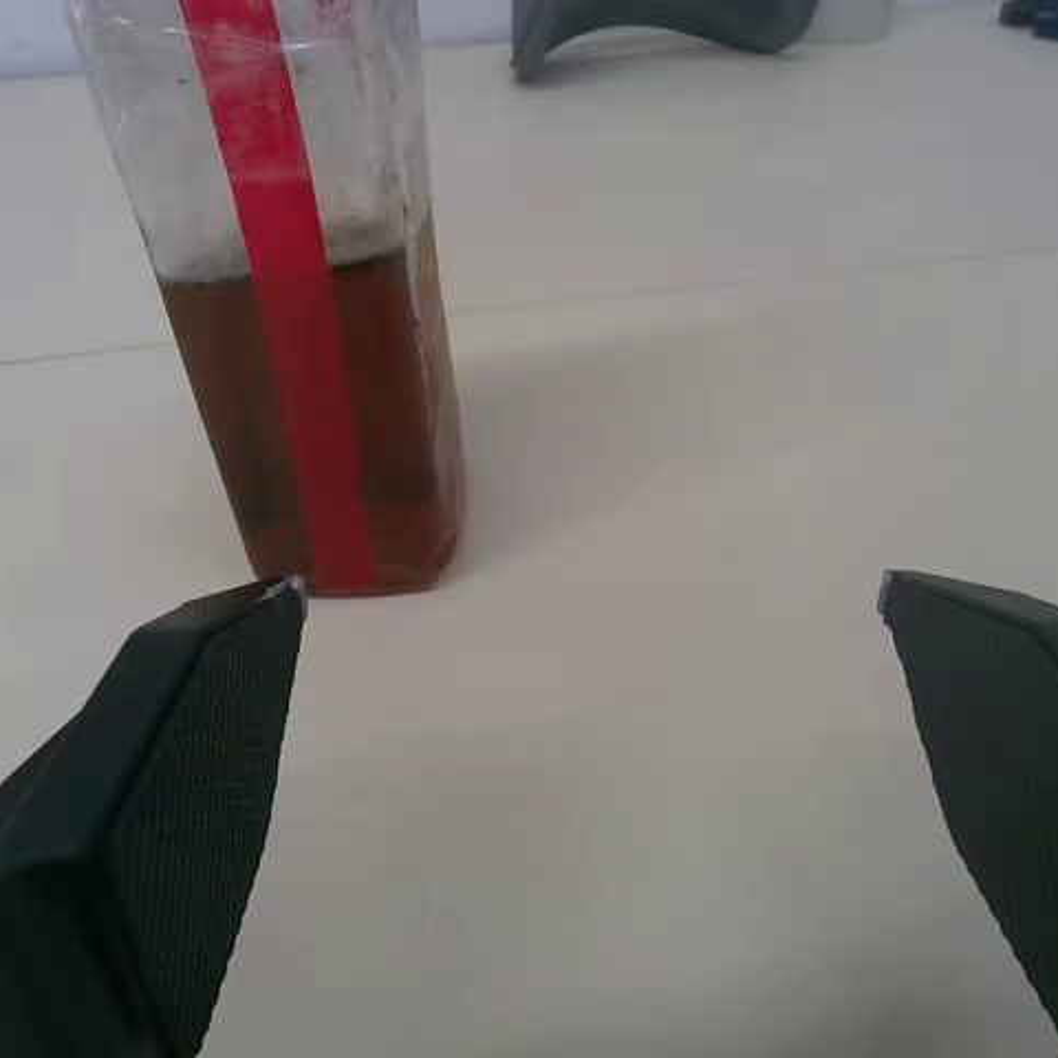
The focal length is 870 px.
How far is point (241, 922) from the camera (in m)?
0.078
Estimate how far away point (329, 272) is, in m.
0.144
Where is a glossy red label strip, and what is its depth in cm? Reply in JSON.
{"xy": [234, 38], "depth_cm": 12.3}
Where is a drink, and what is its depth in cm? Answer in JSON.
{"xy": [397, 351], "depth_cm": 15.4}
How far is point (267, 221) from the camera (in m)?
0.139
